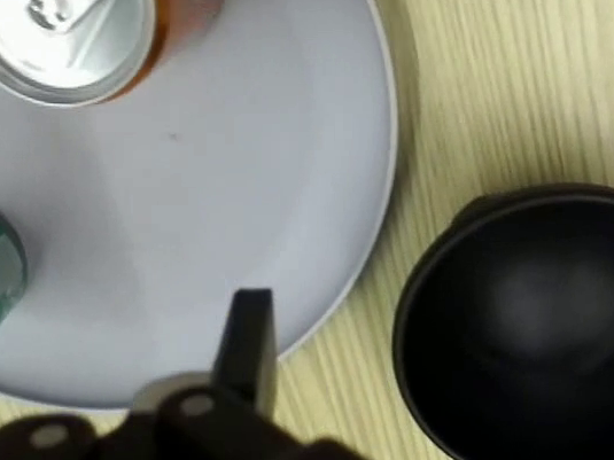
Looking at pixel (494, 184) and pixel (103, 85), the one further back is pixel (494, 184).
Along the camera's viewing axis, pixel (566, 168) is 33.2 cm out.
The Euclidean distance from pixel (566, 168) to pixel (103, 85) measures 19.0 cm.
Along the camera's viewing axis, pixel (588, 151) is 32.9 cm out.
The range from the camera to pixel (374, 363) is 37.7 cm.
The camera's distance to pixel (102, 127) comes out to 34.2 cm.
